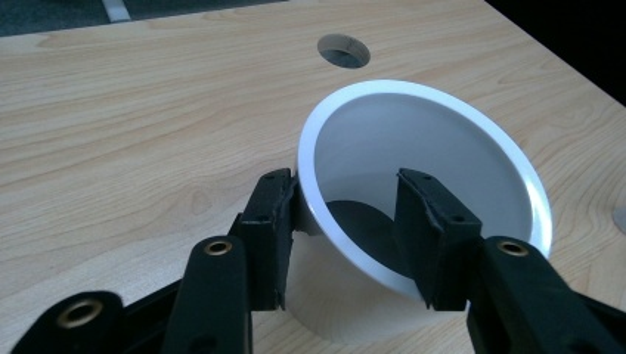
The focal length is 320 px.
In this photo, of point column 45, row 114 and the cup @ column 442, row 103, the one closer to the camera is the cup @ column 442, row 103.
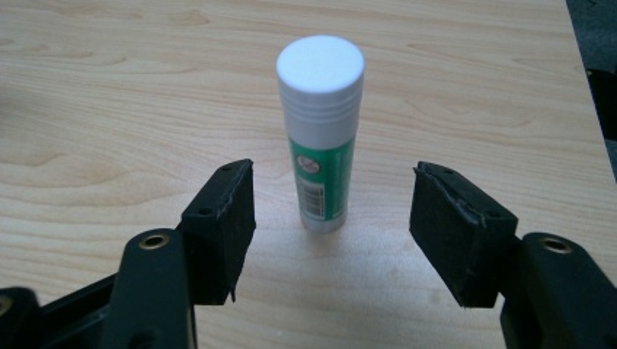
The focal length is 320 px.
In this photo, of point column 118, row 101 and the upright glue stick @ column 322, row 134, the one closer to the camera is the upright glue stick @ column 322, row 134.
